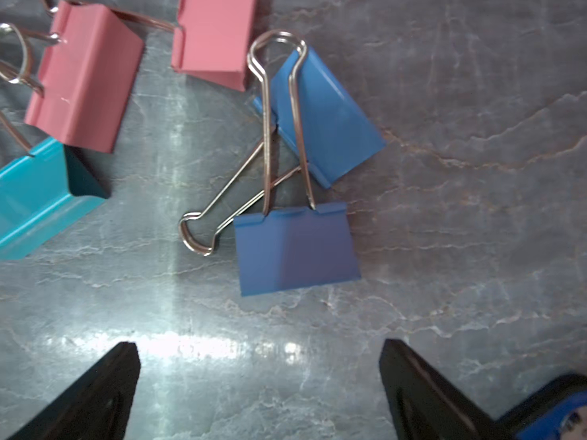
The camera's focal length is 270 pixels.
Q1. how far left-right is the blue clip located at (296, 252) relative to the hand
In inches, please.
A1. 0.7 inches right

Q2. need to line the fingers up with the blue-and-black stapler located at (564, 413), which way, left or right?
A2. right

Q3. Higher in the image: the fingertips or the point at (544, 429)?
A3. the fingertips

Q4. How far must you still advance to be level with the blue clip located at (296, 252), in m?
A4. about 0.032 meters

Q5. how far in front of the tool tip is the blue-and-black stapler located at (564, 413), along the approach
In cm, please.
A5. about 1.8 centimeters

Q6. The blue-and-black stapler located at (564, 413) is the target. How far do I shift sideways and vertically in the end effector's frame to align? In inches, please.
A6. 6.3 inches right, then 2.5 inches down

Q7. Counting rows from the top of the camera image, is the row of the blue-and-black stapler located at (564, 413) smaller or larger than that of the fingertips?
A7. larger

